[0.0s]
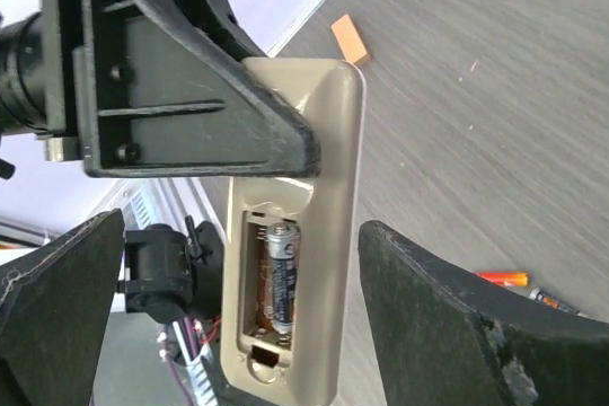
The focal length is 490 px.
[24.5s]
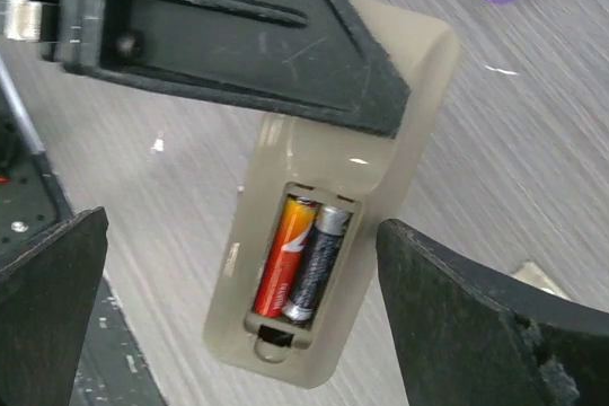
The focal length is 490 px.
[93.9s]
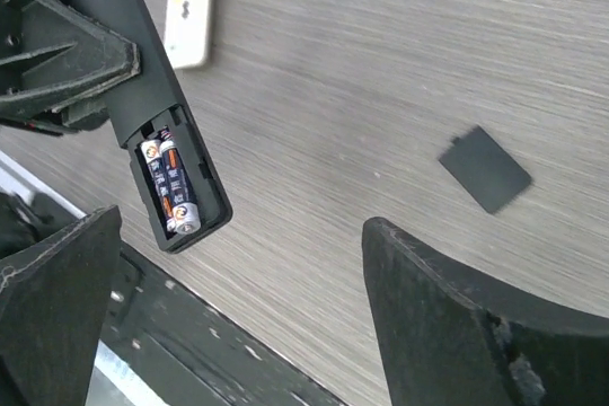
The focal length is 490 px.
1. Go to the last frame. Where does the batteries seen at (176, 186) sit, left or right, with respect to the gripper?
left
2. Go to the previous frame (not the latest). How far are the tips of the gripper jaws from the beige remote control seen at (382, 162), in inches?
1.8 in
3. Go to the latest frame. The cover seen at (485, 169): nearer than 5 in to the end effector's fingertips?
no
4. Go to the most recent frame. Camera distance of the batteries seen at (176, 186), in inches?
8.1 in
